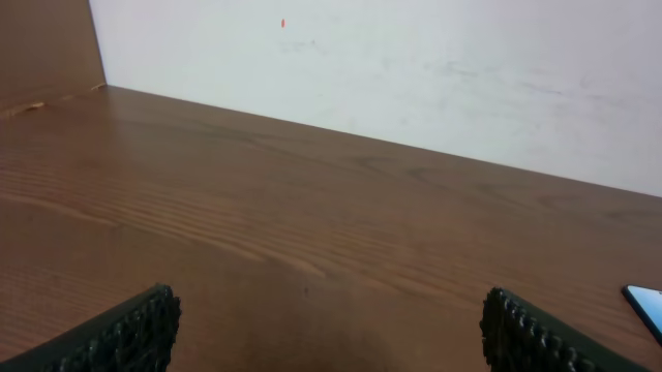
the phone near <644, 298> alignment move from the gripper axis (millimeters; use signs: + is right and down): (325, 186)
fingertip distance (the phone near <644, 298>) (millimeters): 420
